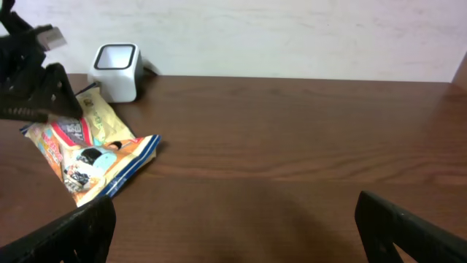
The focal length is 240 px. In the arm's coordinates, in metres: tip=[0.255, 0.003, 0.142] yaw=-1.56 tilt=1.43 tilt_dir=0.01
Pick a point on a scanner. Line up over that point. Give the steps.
Scanner: pixel (115, 72)
Going straight down, the gripper lands: below the image
Offset right in the image ~ -0.217 m
Offset up in the image ~ 0.364 m
Image right, in the arm's axes = (cos(yaw), sin(yaw)) = (cos(-1.56), sin(-1.56)) = (0.011, -1.000)
Image up, in the arm's axes = (-sin(yaw), cos(yaw)) = (1.000, 0.011)
Move = offset right * image right + offset up * image up = -0.217 * (0.011, -1.000) + 0.364 * (1.000, 0.011) = (0.362, 0.221) m
Target = tip + move = (0.255, 0.003) + (0.362, 0.221) = (0.617, 0.224) m
Length of the move = sqrt(0.362**2 + 0.221**2) = 0.424 m
Already lined up (within 0.02 m)? 0.424 >= 0.02, so no
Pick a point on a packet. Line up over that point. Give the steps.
Packet: pixel (88, 156)
Going straight down, the gripper lands: below the image
Offset right in the image ~ -0.170 m
Offset up in the image ~ 0.157 m
Image right, in the arm's axes = (cos(yaw), sin(yaw)) = (cos(-1.56), sin(-1.56)) = (0.011, -1.000)
Image up, in the arm's axes = (-sin(yaw), cos(yaw)) = (1.000, 0.011)
Move = offset right * image right + offset up * image up = -0.170 * (0.011, -1.000) + 0.157 * (1.000, 0.011) = (0.155, 0.172) m
Target = tip + move = (0.255, 0.003) + (0.155, 0.172) = (0.410, 0.175) m
Length of the move = sqrt(0.155**2 + 0.172**2) = 0.232 m
Already lined up (within 0.02 m)? 0.232 >= 0.02, so no
